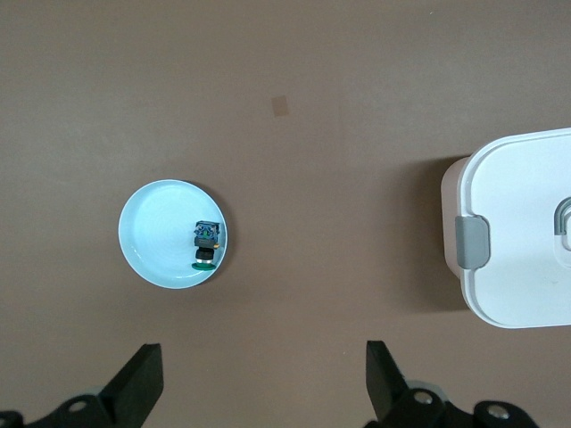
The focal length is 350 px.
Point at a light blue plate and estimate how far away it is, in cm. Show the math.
Pixel: (155, 222)
Edges: (118, 234), (227, 234)
Size in the image = 227 − 118 = 109 px
Actual size ≈ 18.7 cm
Distance from the camera = focal length × actual size / size in the image = 350 × 18.7 / 109 = 60.0 cm
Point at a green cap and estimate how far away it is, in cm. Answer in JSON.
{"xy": [206, 244], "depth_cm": 55.8}
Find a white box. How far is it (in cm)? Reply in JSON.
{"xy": [518, 232], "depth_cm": 40.6}
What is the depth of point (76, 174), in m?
0.59
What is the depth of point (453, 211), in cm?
44.5
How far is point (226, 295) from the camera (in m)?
0.60
